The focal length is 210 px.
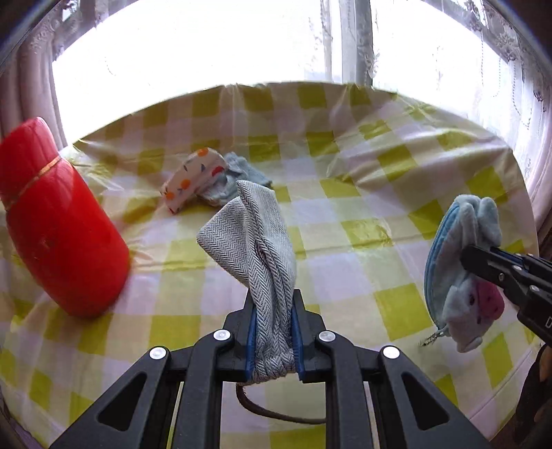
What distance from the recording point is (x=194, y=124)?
0.357 meters

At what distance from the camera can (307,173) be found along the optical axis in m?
0.359

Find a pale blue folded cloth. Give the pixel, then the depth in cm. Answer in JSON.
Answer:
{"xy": [238, 173], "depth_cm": 31.8}

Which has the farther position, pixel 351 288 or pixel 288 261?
pixel 351 288

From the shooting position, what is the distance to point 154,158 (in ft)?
1.150

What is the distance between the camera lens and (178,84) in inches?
13.83

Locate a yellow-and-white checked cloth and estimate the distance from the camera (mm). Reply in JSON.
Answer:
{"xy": [362, 221], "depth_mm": 266}

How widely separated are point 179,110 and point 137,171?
0.150 metres

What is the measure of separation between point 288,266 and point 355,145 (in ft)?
1.098

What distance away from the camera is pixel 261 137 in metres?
0.373

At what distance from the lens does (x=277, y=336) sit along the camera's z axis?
0.097m

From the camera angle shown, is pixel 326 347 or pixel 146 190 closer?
pixel 326 347

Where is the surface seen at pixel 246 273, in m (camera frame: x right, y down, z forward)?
(-0.014, 0.020, 0.116)

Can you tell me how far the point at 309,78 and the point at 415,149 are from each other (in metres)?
0.277

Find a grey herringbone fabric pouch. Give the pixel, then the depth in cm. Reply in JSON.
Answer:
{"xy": [262, 249], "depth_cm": 11.6}

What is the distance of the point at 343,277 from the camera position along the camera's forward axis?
20.6cm

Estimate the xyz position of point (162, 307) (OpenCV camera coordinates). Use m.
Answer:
(-0.114, 0.072, 0.191)

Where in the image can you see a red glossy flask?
(62, 228)

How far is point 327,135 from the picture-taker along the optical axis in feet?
1.237

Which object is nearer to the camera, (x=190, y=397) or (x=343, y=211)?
(x=190, y=397)

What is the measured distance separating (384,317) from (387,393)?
13.9cm
